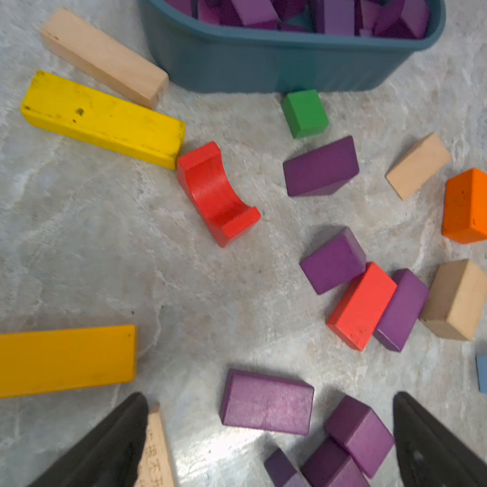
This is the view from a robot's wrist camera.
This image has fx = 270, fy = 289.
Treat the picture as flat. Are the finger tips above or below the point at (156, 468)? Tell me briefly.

The finger tips appear above the point at (156, 468) in the picture.

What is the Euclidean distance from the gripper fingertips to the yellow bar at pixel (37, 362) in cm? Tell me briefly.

13.1 cm away.

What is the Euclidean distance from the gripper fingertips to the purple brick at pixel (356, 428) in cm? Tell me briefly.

11.4 cm away.

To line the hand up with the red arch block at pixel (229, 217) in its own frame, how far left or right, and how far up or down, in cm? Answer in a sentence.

Shift 2.8 cm left and 2.3 cm up.

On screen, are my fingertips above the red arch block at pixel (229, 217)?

No.

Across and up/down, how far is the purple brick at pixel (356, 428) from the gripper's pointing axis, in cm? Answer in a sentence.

It's 5.5 cm right and 8.9 cm down.

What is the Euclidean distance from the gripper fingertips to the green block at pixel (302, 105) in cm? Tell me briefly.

20.5 cm away.

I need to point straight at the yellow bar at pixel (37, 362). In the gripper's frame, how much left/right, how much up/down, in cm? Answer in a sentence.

Go 12.2 cm left and 2.6 cm down.

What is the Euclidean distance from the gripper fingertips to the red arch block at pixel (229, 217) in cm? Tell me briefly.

11.2 cm away.

